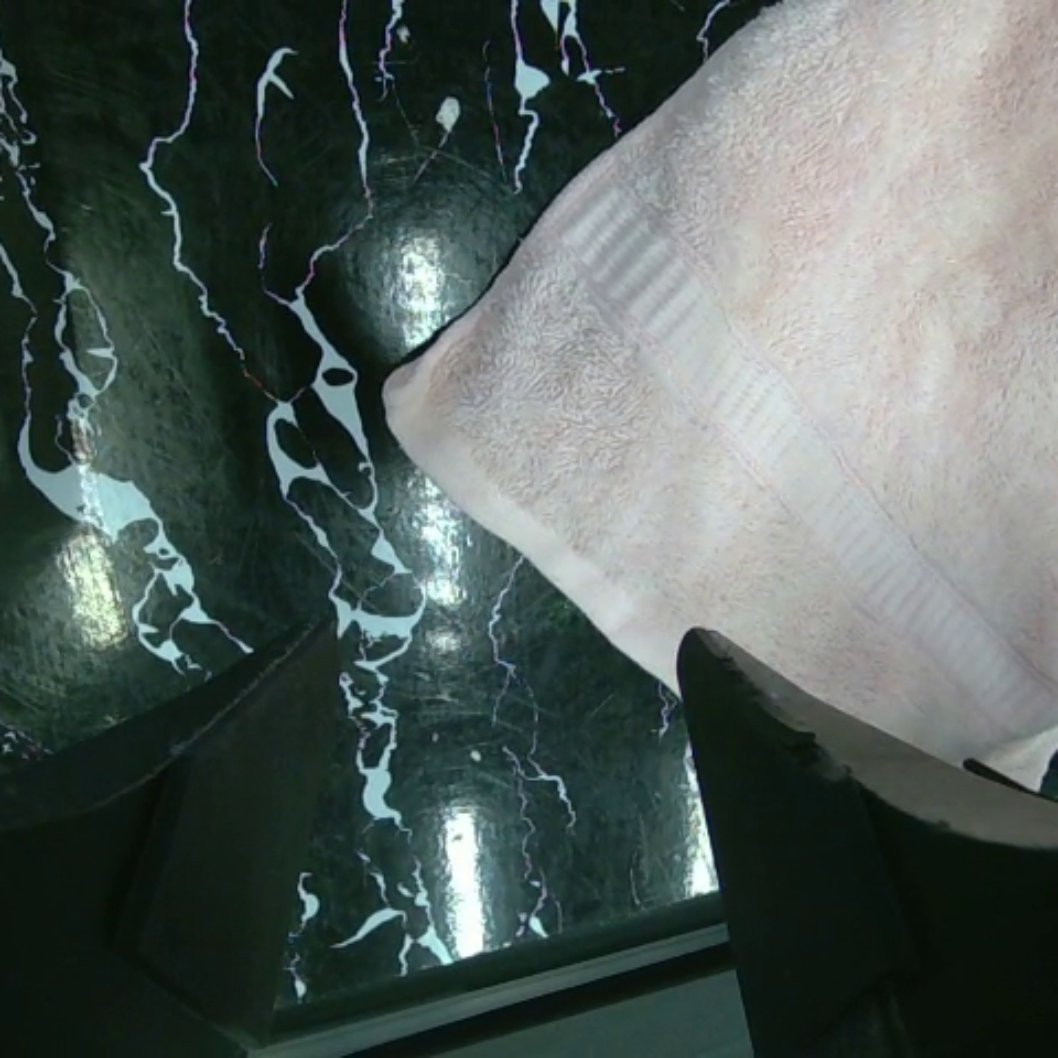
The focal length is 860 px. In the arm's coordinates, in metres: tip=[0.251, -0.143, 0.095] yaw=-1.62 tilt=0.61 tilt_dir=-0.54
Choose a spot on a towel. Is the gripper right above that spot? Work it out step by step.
Towel: at (836, 384)
Where the gripper would land: (409, 505)
Offset right in the picture ≈ 0.120 m
Offset up in the picture ≈ 0.030 m
Picture right, in the arm's axes = (cos(yaw), sin(yaw)) = (cos(-1.62), sin(-1.62)) = (-0.049, -0.999)
Picture up, in the arm's axes = (-sin(yaw), cos(yaw)) = (0.999, -0.049)
Move = offset right × picture right + offset up × picture up = 0.120 × (-0.049, -0.999) + 0.030 × (0.999, -0.049) = (0.024, -0.121) m
New position = tip + move = (0.251, -0.143) + (0.024, -0.121) = (0.275, -0.264) m
Distance to move = √(0.024² + (-0.121)²) = 0.123 m
Lined up (within 0.02 m)? 0.123 ≥ 0.02, so no
